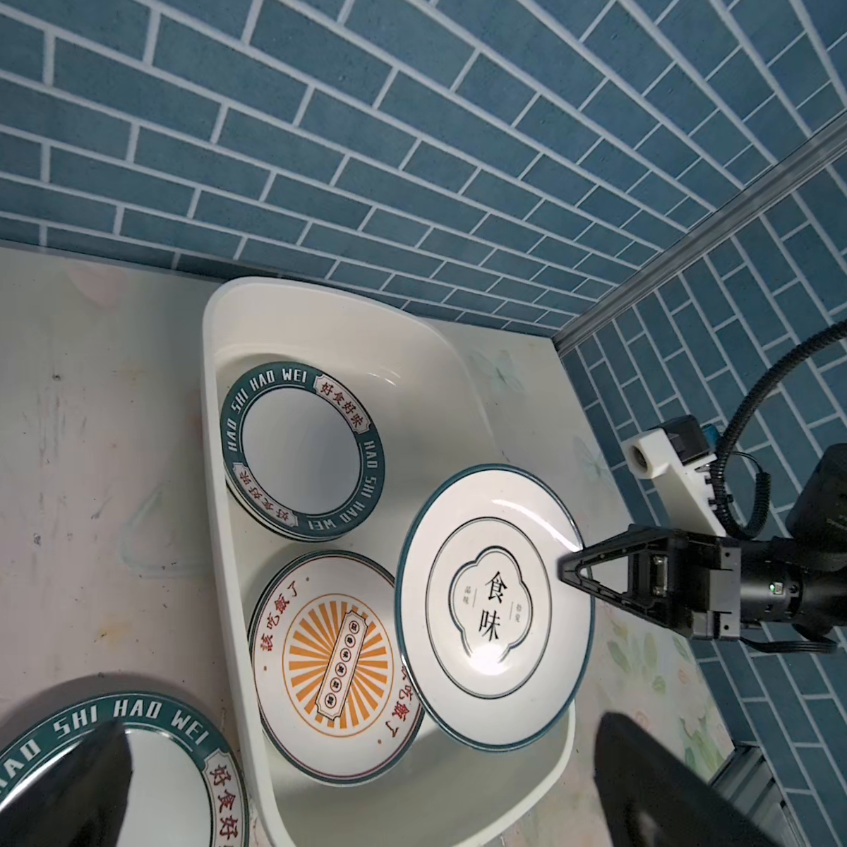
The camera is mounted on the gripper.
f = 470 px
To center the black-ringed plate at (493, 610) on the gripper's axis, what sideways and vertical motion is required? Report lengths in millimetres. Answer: 98 mm right and 150 mm down
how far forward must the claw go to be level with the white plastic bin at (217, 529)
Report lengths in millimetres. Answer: 223 mm
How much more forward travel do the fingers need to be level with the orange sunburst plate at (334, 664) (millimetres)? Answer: 242 mm
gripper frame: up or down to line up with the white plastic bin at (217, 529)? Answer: down
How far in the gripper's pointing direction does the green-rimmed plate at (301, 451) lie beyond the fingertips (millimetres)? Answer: 378 mm
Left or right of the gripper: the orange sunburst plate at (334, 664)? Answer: left
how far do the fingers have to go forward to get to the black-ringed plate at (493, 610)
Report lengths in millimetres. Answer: 194 mm
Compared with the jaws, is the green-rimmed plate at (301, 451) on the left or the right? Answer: left
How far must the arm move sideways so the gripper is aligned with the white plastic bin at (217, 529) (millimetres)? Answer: 99 mm left
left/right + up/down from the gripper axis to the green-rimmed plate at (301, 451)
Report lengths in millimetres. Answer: 55 mm left and 121 mm down
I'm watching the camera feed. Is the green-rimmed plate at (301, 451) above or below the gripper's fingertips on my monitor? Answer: above
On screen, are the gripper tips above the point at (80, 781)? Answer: yes
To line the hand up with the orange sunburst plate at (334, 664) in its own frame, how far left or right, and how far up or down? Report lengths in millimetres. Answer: 19 mm left and 251 mm down
